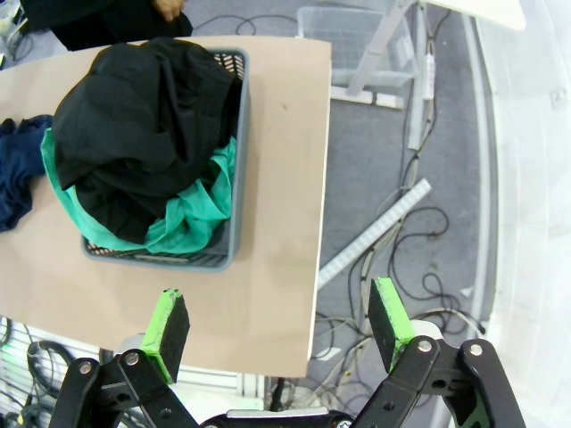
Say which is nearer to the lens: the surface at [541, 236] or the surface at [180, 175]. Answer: The surface at [180, 175]
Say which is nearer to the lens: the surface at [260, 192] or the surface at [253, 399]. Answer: The surface at [260, 192]
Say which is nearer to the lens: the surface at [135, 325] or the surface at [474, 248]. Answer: The surface at [135, 325]
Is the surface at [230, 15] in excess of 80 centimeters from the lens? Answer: Yes
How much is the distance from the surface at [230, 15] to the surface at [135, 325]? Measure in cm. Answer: 157.5 centimeters
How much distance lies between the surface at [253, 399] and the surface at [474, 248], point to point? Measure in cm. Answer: 130.9 centimeters
